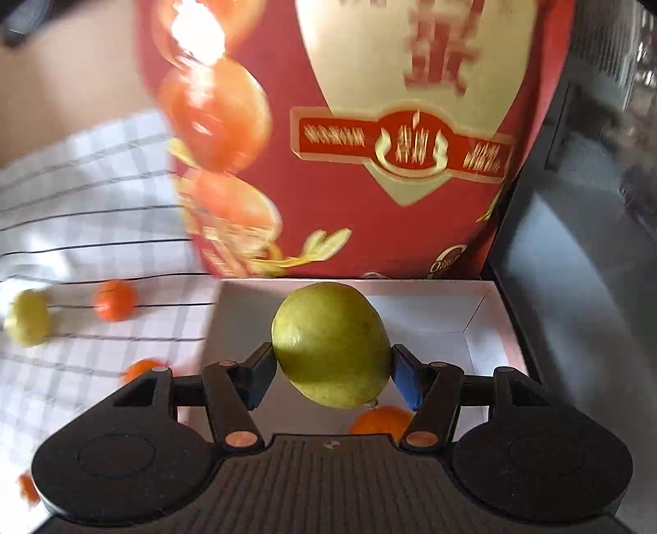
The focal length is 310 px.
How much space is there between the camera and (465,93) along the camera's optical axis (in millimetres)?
117

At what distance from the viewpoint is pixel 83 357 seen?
0.727 feet

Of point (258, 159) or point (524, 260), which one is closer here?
point (258, 159)

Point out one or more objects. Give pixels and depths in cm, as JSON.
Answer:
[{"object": "red bag", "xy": [369, 136], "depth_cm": 13.9}, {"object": "white box", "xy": [478, 306], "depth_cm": 21.6}, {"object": "green guava", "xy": [330, 344], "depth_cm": 11.3}]

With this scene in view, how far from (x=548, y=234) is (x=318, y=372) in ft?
0.60

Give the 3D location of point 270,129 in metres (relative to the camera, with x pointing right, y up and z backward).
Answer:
(-0.032, 0.078, -0.144)

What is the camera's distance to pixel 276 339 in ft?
0.41

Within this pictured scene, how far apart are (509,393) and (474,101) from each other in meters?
0.13

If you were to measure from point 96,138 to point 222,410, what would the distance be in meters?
0.31

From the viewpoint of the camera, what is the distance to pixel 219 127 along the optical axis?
0.15m

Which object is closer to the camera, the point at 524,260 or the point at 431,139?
the point at 431,139

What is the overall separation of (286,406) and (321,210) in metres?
0.14

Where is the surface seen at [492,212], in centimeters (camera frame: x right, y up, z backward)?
(9.7, 4.0, -16.5)

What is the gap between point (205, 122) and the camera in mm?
150

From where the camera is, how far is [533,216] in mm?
192

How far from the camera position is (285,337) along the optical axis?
0.392 ft

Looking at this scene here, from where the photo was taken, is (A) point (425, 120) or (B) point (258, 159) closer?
(A) point (425, 120)

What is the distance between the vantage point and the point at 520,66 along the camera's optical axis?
103 millimetres
